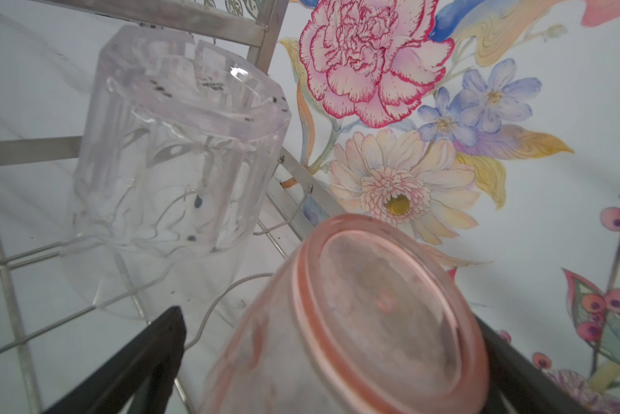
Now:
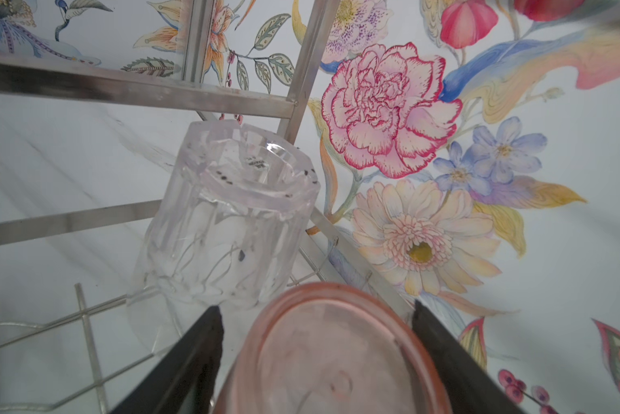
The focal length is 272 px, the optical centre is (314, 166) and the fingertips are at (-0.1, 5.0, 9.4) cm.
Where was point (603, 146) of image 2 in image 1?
[600, 91]
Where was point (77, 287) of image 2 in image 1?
out of view
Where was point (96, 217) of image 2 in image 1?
[18, 151]
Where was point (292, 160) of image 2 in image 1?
[259, 86]
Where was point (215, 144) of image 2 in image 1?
[159, 57]
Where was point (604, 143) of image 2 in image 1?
[602, 88]
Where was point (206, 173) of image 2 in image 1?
[138, 84]
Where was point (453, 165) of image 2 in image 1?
[439, 114]
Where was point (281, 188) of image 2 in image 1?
[240, 111]
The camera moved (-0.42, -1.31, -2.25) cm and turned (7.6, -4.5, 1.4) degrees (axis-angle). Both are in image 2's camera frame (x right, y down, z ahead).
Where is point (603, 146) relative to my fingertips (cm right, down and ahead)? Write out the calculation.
Same point in image 1: (600, 91)
Lens distortion: small
Without the rotation = (600, 91) rotated by (-7.6, 4.5, -1.4) degrees = (637, 116)
Disparity in x = 637 - 603 = 34 px
Pixels from centre = 637 - 314 = 323 px
Depth = (focal length * move right - pixels from centre * move ahead) / disparity = (272 * (-0.42) - 323 * (-2.25)) / 34 = (-114.24 - (-726.75)) / 34 = 612.51 / 34 = 18.0 cm
Right of the camera = (x - centre x) * depth / focal length = (603 - 314) * 18.0 / 272 = 19.1 cm
Down from the camera = (y - centre y) * depth / focal length = (146 - 166) * 18.0 / 272 = -1.3 cm
From the fingertips = (right, down, depth) - fingertips = (19.1, -1.3, 18.0) - (-0.1, 5.0, 9.4) = (19.2, -6.3, 8.6) cm
Would the fingertips close on that exact spot? no
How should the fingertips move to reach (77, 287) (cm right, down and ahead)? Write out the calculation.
Same point in image 1: out of view, so can't triangulate
Depth ≈ 18.9 cm
Right of the camera ≈ -16.5 cm
Down from the camera ≈ 7.9 cm
From the fingertips = (right, down, depth) - fingertips = (-16.5, 7.9, 18.9) - (-0.1, 5.0, 9.4) = (-16.4, 2.9, 9.5) cm
Would the fingertips close on that exact spot? no
